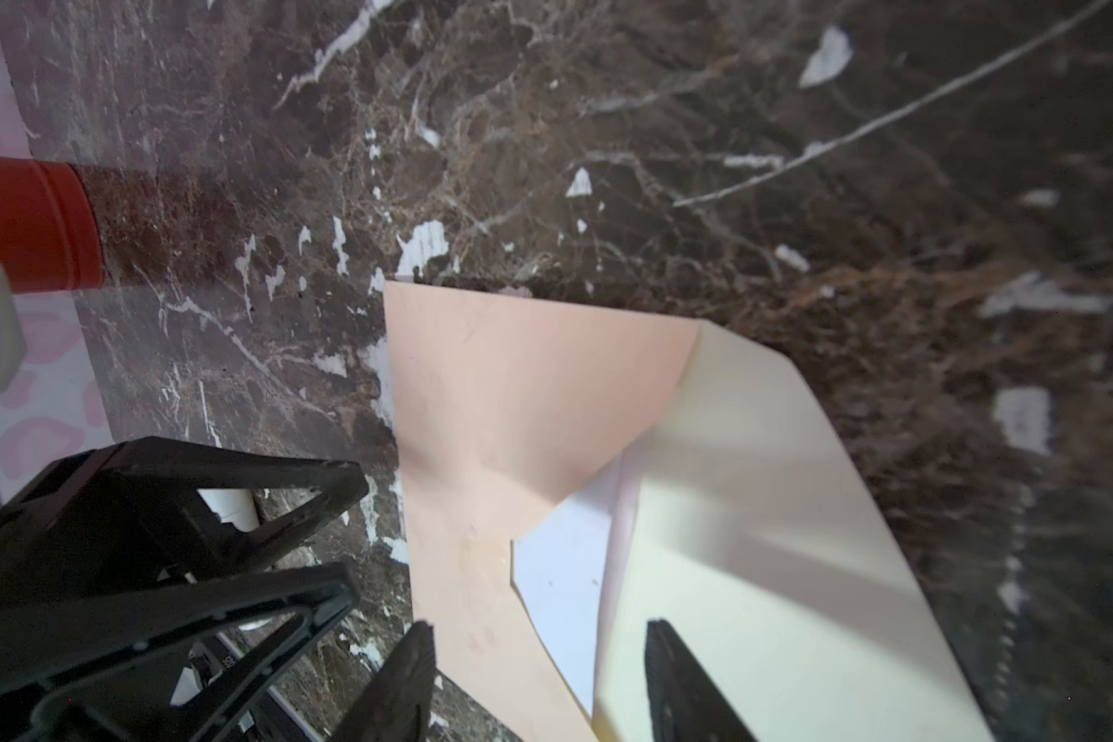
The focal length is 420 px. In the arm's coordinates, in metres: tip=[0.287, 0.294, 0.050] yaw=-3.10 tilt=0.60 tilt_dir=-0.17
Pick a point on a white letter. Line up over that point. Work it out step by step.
White letter: pixel (564, 576)
Where the gripper would land: (602, 512)
Gap right in the picture ≈ -0.011 m
Gap up in the picture ≈ -0.027 m
Picture right, in the arm's axes = (cos(yaw), sin(yaw)) = (cos(-3.10), sin(-3.10)) = (-0.999, -0.042)
Picture up, in the arm's axes = (-sin(yaw), cos(yaw)) = (0.042, -0.999)
Move = gap right · picture right + gap up · picture up = -0.011 · (-0.999, -0.042) + (-0.027) · (0.042, -0.999) = (0.010, 0.027) m
Goal = tip + move = (0.287, 0.294) + (0.010, 0.027) = (0.297, 0.321) m
Distance to move = √(0.010² + 0.027²) = 0.029 m
Lined up before the move (within 0.02 m)? 0.029 ≥ 0.02, so no
